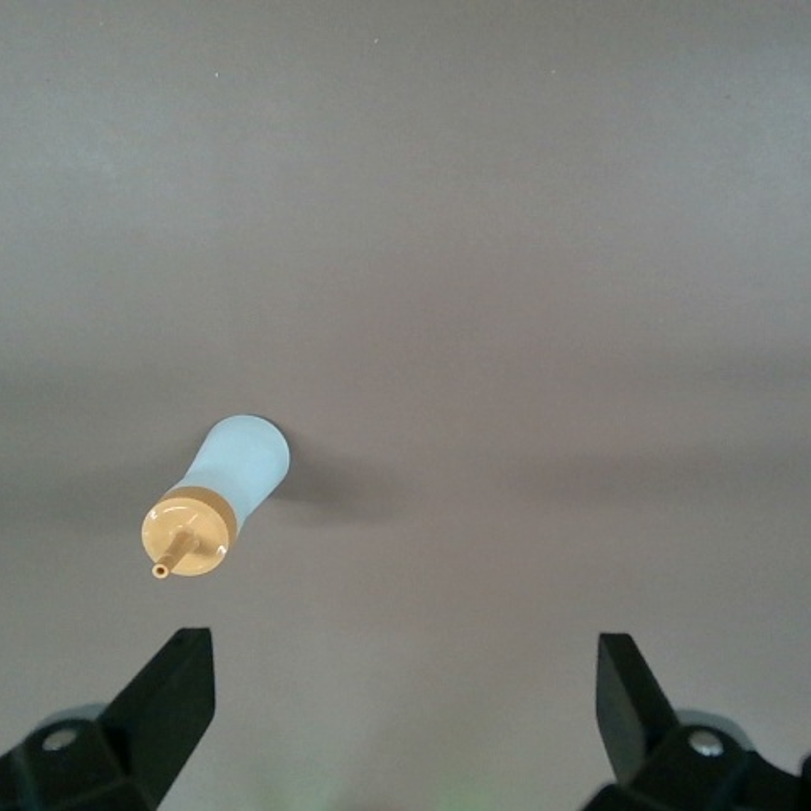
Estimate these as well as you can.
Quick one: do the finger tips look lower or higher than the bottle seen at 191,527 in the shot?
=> Lower
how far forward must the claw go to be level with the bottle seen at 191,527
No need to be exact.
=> 23 centimeters
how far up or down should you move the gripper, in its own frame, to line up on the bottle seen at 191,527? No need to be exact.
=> 4 centimeters down
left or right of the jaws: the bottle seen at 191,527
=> Left
